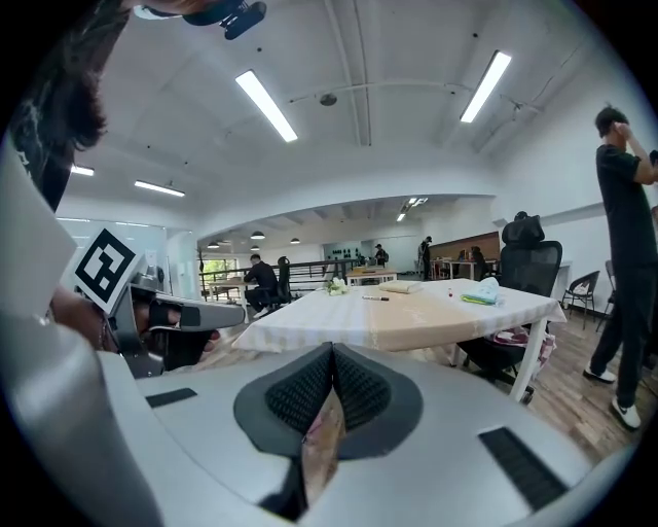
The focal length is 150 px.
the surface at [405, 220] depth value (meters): 5.32
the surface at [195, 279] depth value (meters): 3.81
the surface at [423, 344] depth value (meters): 0.39
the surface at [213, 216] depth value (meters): 3.84
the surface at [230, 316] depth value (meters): 0.15
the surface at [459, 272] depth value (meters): 3.97
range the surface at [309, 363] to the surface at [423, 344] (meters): 0.46
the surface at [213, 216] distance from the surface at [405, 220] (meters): 6.43
